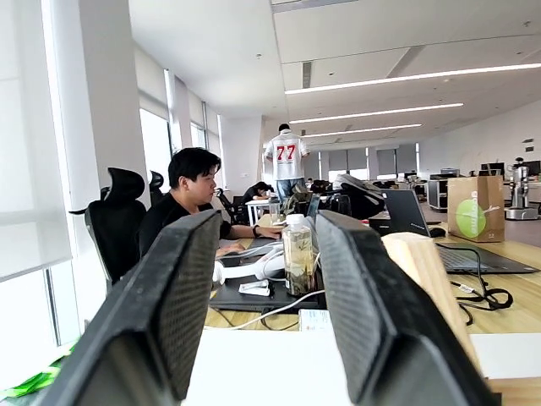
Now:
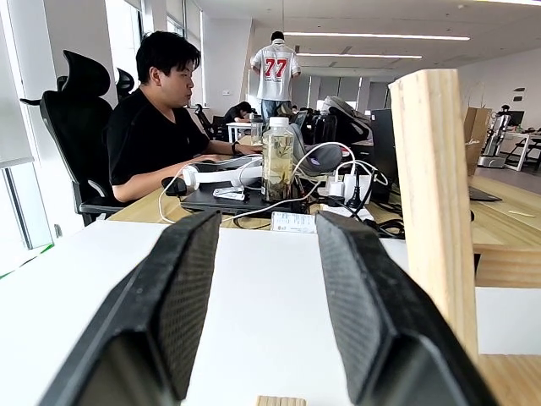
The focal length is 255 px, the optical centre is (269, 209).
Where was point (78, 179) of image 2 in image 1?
[111, 276]
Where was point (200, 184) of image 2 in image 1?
[226, 279]
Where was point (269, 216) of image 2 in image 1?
[296, 313]
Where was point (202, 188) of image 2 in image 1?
[227, 282]
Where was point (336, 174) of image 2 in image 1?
hidden
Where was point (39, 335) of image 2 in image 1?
out of view
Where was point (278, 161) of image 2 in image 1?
[299, 253]
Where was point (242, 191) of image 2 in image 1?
[266, 286]
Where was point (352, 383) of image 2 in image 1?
on the gripper
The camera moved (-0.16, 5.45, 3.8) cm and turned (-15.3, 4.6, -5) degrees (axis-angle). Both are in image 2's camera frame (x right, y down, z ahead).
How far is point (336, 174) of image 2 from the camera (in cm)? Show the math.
In image 1: hidden, so can't triangulate
Estimated depth ~ 60.0 cm
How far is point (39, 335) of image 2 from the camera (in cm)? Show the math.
In image 1: out of view, so can't triangulate
Estimated depth ~ 25.6 cm
